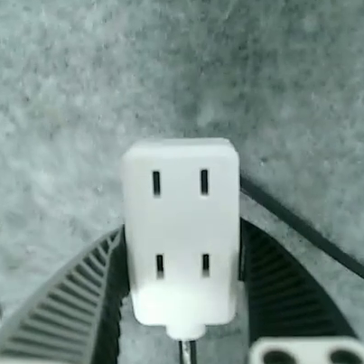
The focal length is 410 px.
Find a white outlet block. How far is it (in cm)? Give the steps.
Position in the image: (181, 221)
Opposite edges: (126, 241), (239, 238)
Size in pixels = √((239 − 126)² + (241 − 238)²) = 113 px
Actual size ≈ 3.2 cm
Depth = focal length × actual size ÷ size in pixels = 410 × 3.2 ÷ 113 = 11.6 cm
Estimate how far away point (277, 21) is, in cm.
13.6
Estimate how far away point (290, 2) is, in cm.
13.3
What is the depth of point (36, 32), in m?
0.14
